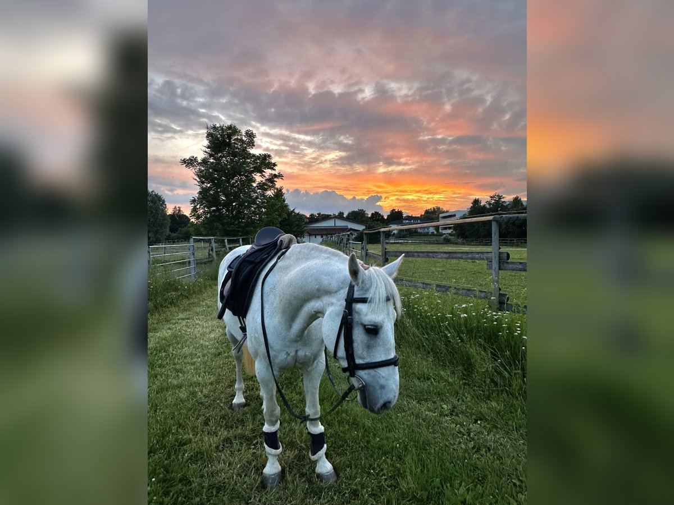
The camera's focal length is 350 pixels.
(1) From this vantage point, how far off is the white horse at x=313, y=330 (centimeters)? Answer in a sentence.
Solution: The distance from the camera to the white horse at x=313, y=330 is 241 cm.
